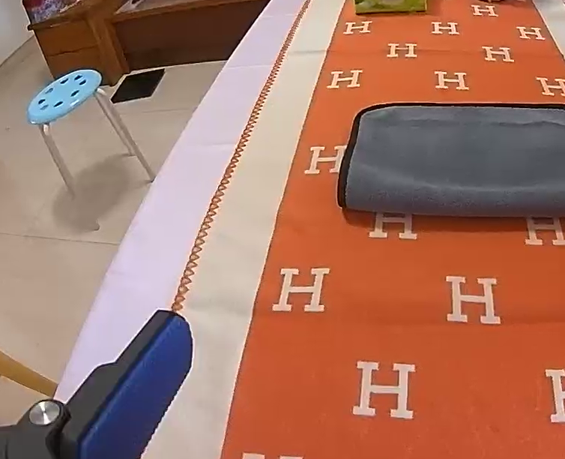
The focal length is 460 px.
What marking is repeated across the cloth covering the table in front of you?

The capital letter H is repeated across it in a pale colour.

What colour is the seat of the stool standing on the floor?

Light blue

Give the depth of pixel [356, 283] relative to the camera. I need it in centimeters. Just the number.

40.5

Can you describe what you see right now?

I see a folded cloth with dark edging lying on a patterned table covering, with a round-topped stool on the tiled floor to the left and part of a gripper at the lower left.

